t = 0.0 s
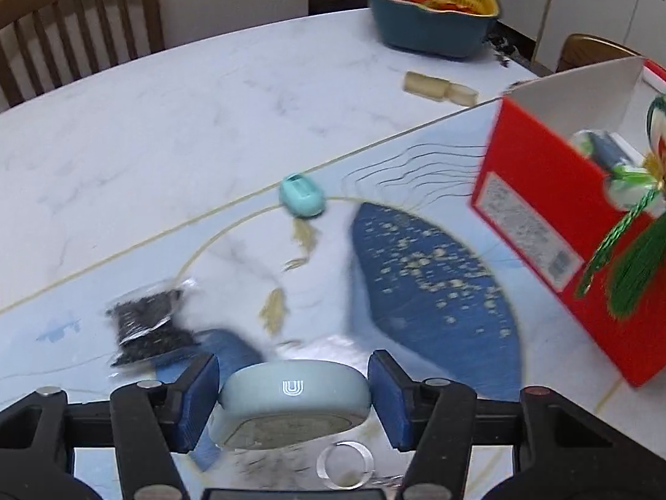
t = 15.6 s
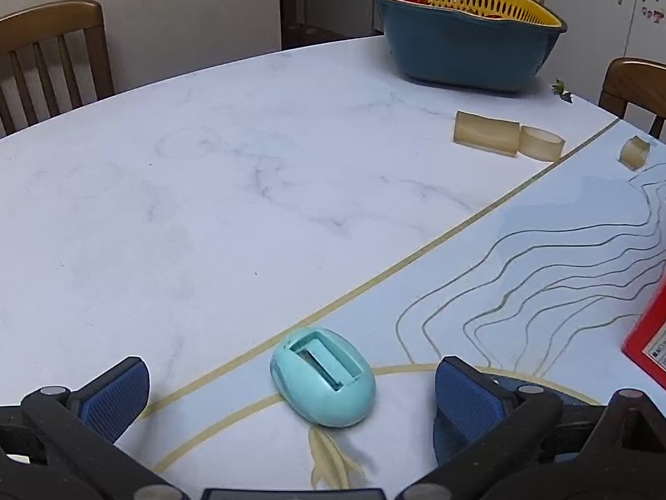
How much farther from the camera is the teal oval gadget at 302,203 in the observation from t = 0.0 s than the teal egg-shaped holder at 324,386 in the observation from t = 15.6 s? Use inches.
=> 7.9 inches
